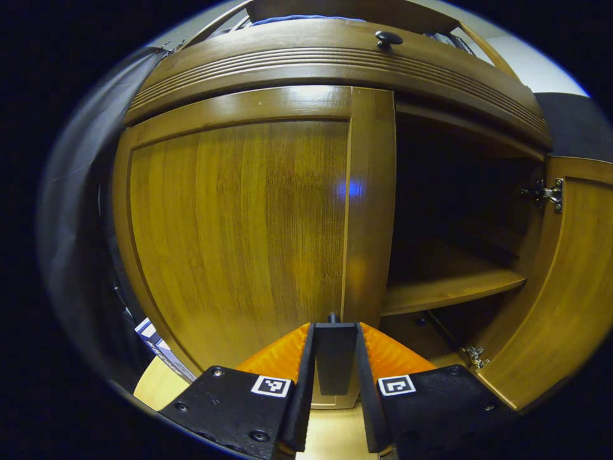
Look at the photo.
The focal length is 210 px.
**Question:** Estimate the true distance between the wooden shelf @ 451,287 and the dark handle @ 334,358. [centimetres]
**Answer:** I'd say 16.3 cm.

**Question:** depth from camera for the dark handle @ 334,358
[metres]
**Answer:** Roughly 0.133 m from the viewpoint.

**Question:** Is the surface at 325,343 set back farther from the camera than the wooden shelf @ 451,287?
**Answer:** nope

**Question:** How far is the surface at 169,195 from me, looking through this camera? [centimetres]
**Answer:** The depth is 14.4 cm.

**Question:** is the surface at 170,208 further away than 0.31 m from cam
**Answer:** nope

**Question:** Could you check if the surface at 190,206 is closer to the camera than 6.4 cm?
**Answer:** nope

